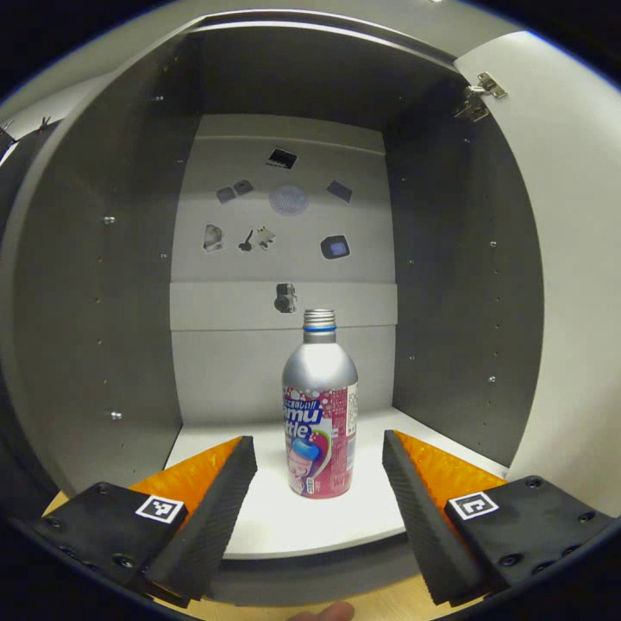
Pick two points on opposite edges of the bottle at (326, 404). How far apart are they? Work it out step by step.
Actual span ~ 6.1 cm
Edges: (283, 404), (358, 404)
Span in the image = 358 - 283 = 75 px
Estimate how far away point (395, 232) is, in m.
0.453
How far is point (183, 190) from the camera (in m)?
0.375
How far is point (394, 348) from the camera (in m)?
0.463
